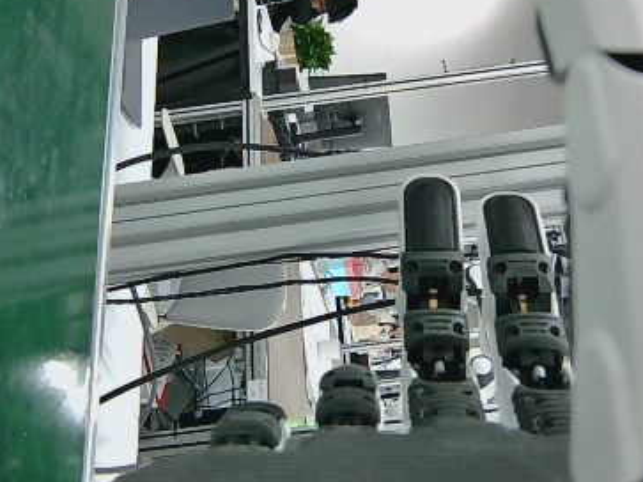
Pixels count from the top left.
Estimate how far pixel [449, 472] lies from pixel [580, 248] in the physical scene. Use a full sentence.
Answer:
The direct distance between pixel [580, 248] and pixel [449, 472] works out to 3.7 centimeters.
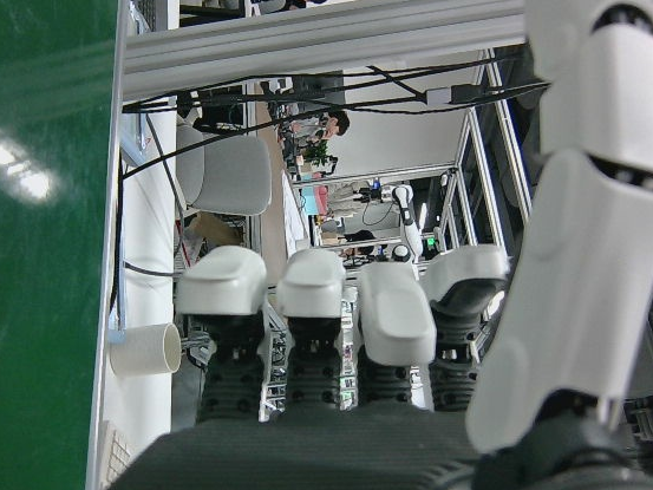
Estimate how far pixel [116, 118] lies from pixel [165, 197] in the physical scene. Use a full sentence.
Answer:
The direct distance between pixel [165, 197] and pixel [116, 118] works out to 93.6 centimeters.
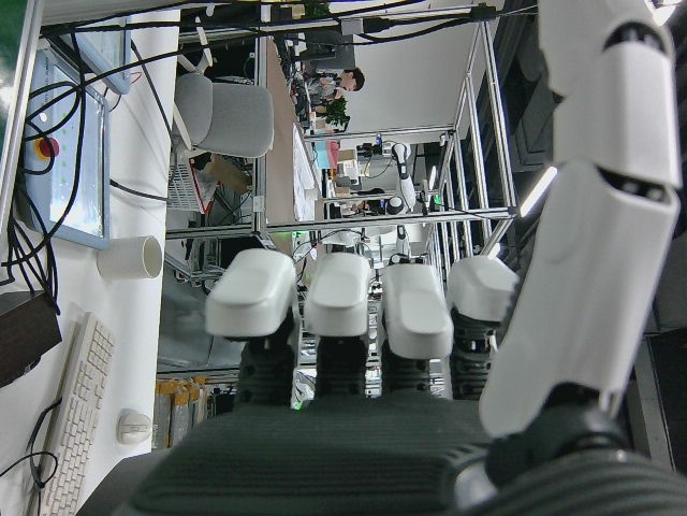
Estimate how far pixel [402, 407] lies from pixel [287, 497] in the physical scene. Use a full sentence.
Answer:
The direct distance between pixel [287, 497] and pixel [402, 407] works out to 3.9 centimeters.
